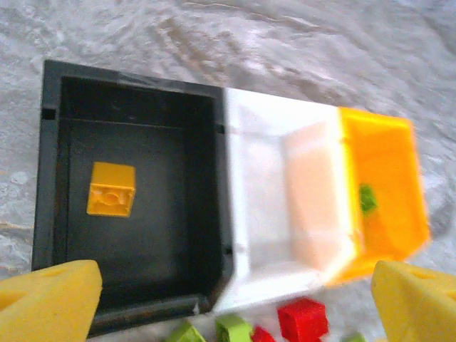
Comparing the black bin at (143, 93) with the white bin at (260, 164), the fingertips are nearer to the black bin.
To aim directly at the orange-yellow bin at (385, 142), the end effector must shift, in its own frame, down.
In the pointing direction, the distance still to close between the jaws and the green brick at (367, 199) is 23 centimeters.
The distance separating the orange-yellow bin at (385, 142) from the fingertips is 33 centimeters.
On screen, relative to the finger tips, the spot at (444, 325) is lower.
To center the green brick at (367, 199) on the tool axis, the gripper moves 17 centimeters right and 11 centimeters down.
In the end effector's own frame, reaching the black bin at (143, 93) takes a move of 7 centimeters left, 4 centimeters up and 13 centimeters forward.
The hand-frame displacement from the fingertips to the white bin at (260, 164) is 3 centimeters right, 6 centimeters down and 22 centimeters forward.
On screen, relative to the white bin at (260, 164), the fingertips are lower.
